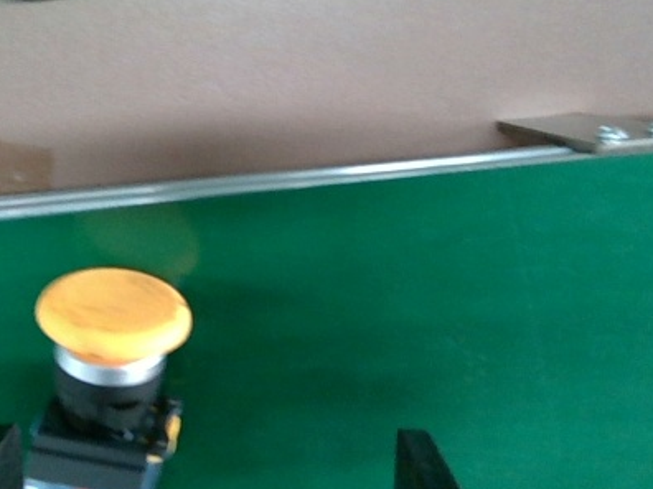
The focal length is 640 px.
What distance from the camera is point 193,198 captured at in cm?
17.4

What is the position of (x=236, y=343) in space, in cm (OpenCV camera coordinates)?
(-2.7, 2.9, 18.9)

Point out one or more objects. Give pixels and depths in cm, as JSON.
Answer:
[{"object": "yellow-capped button", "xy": [108, 392], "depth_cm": 16.0}]

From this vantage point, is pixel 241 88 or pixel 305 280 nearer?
pixel 305 280

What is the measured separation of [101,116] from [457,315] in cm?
14.7

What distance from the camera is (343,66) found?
238mm

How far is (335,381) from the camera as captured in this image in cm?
19.6

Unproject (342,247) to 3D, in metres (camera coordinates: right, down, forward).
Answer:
(0.004, 0.001, 0.183)

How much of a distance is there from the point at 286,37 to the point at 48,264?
0.391ft

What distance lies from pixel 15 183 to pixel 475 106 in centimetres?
18.0

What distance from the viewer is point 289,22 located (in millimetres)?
231

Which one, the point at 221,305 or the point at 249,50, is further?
the point at 249,50

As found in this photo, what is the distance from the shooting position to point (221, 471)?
201 mm

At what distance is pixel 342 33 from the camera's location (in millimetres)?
234

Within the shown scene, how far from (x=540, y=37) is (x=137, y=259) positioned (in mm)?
169

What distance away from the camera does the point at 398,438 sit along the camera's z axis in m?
0.15

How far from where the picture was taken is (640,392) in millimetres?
209

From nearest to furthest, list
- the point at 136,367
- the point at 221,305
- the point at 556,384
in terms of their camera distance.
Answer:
the point at 136,367 < the point at 221,305 < the point at 556,384
